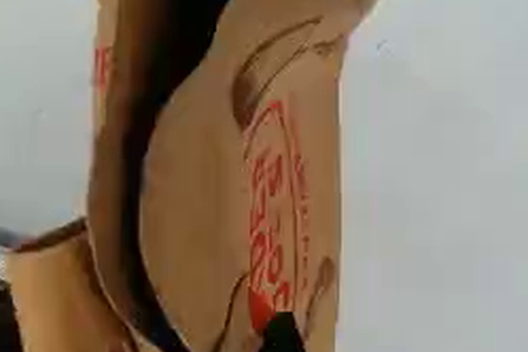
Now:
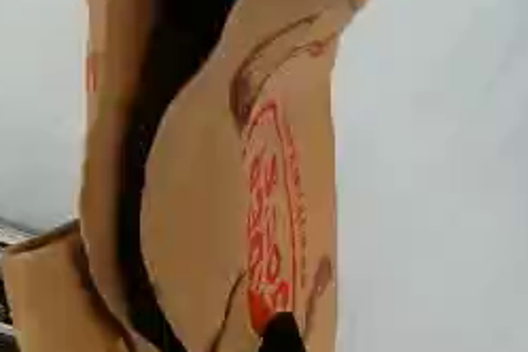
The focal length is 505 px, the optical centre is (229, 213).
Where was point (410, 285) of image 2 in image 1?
[478, 312]
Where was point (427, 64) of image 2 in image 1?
out of view
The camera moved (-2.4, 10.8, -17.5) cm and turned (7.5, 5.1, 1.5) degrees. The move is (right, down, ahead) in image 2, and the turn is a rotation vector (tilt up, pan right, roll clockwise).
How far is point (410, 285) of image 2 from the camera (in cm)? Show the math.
In image 1: (478, 312)
Lens distortion: small
Corrected for the turn = (478, 312) rotated by (-7.5, -5.1, -1.5) degrees = (435, 371)
Shift in y = 371 − 285 = 86 px
Pixels from centre = 371 − 213 = 158 px
Depth = (focal length × move down − pixels from centre × move ahead) ÷ shift = (505 × 10.8 − 158 × (-17.5)) ÷ 86 = (5454 − (-2765)) ÷ 86 = 8219 ÷ 86 = 95.6 cm
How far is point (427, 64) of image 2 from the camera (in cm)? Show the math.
In image 1: out of view, so can't triangulate
Depth by eye ≈ 82.0 cm
